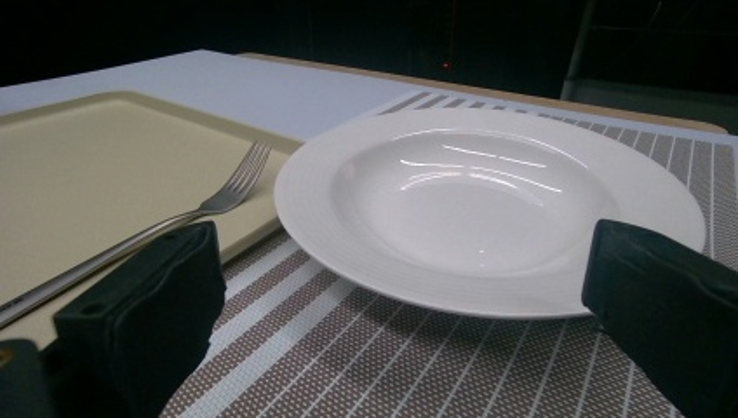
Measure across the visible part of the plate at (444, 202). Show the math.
True size: about 19.9 cm
Opposite edges: (275, 197), (703, 230)
Size in pixels = sqrt((703 - 275)^2 + (230 - 197)^2) = 429 px
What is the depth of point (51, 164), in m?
0.311
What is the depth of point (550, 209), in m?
0.220
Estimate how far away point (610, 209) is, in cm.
19.8
